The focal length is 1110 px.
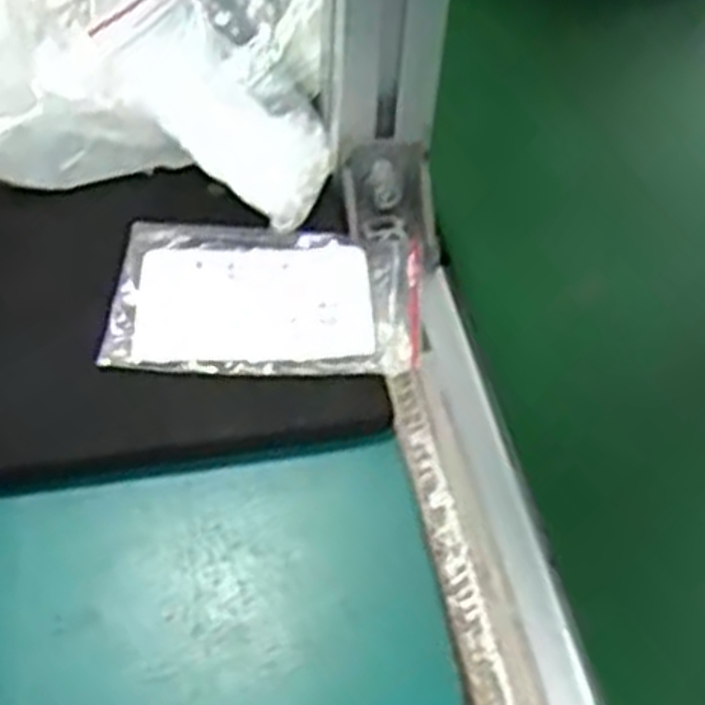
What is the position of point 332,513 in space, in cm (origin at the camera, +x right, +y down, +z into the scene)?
(-0.7, 5.5, 37.6)

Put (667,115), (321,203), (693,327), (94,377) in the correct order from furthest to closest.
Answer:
(667,115)
(693,327)
(321,203)
(94,377)

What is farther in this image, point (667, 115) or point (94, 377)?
point (667, 115)

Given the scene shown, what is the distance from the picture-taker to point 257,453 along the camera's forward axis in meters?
0.393

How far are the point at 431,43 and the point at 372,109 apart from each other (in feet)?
0.116

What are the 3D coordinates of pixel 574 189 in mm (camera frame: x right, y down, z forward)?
(108, -79, 546)

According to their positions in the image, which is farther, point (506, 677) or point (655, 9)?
point (655, 9)

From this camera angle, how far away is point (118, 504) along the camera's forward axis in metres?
0.378

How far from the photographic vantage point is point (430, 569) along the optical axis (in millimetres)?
373

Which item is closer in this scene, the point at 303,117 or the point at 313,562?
the point at 313,562

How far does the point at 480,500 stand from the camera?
0.394m

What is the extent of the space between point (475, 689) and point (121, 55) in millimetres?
286

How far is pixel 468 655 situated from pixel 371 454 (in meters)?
0.083

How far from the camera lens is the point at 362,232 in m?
0.471

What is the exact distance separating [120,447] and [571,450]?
0.786 feet

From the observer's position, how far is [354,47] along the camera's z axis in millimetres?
437

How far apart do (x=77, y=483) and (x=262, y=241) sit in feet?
0.431

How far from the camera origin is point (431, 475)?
40.2 centimetres

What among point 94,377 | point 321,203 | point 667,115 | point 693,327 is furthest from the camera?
point 667,115

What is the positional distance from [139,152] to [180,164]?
0.082ft

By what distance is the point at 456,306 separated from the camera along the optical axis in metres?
0.467

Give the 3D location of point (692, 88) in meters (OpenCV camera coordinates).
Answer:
(0.182, -0.141, 0.605)

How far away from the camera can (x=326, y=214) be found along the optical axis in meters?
0.474
